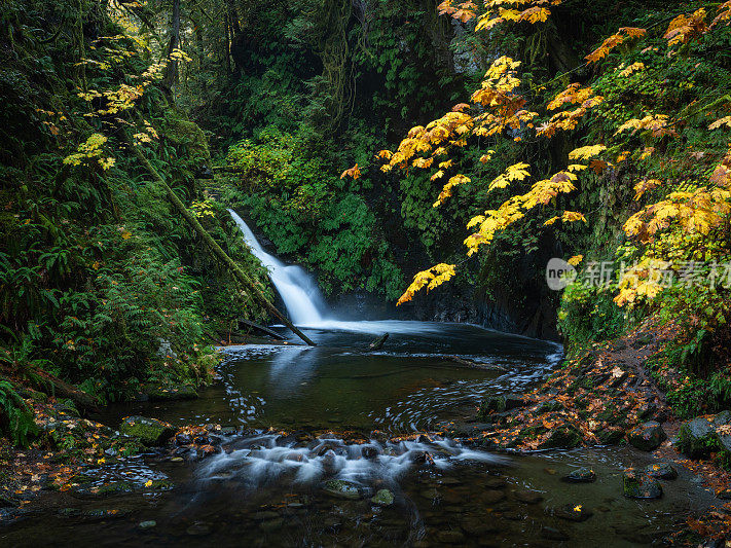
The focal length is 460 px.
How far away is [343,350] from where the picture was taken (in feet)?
32.2

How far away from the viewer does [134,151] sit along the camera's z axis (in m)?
9.43

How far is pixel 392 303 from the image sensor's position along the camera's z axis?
47.4 feet

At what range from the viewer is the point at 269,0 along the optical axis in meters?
18.5

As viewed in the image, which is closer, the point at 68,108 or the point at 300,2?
the point at 68,108

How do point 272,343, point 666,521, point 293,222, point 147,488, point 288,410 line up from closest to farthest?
1. point 666,521
2. point 147,488
3. point 288,410
4. point 272,343
5. point 293,222

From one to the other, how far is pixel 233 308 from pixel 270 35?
13771 millimetres

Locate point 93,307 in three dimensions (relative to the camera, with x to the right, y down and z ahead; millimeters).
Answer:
(-3675, 458, 6143)

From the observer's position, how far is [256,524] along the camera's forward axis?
3337mm

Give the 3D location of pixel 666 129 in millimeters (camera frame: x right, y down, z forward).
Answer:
(2338, -1125, 3563)

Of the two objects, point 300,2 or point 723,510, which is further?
point 300,2

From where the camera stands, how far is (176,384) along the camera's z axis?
252 inches

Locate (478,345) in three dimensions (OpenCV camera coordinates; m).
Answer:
(2.53, 1.61, 10.24)

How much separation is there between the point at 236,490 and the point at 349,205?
12.5 metres

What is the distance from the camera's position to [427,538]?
10.4 ft

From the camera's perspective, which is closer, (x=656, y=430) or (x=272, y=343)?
(x=656, y=430)

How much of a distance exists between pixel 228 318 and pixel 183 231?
82.4 inches

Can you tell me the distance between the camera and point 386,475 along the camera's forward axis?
4.16 metres

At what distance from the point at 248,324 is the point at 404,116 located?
823cm

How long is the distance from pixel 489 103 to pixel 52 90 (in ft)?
25.9

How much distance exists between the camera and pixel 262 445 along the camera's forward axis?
4806 millimetres

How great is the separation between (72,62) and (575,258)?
9640 mm

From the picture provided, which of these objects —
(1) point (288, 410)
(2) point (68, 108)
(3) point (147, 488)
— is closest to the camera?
(3) point (147, 488)
